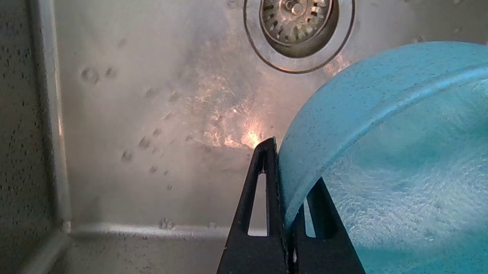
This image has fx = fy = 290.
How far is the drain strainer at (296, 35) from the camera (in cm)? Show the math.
True span ≈ 11.0 cm
Edges: (248, 35), (347, 35)
Span in pixels = 347 − 248 = 99 px
Distance = focal length × true span ÷ span in pixels = 290 × 11.0 ÷ 99 = 32.2 cm
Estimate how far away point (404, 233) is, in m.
0.180
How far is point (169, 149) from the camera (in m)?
0.328
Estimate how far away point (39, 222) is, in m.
0.288
